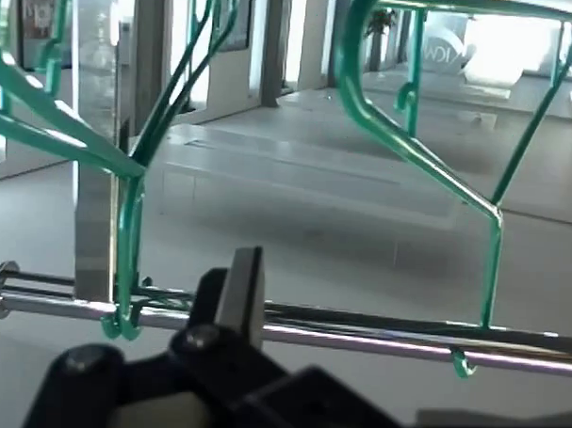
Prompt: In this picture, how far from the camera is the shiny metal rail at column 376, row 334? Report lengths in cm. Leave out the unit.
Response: 41.5

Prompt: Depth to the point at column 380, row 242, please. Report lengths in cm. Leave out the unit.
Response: 425.8

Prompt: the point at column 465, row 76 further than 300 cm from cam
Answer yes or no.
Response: Yes.

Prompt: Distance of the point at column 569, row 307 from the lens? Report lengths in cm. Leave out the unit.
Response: 350.6

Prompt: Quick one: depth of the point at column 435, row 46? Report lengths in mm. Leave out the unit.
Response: 7372

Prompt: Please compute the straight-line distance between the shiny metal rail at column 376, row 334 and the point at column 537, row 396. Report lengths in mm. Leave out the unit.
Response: 2539

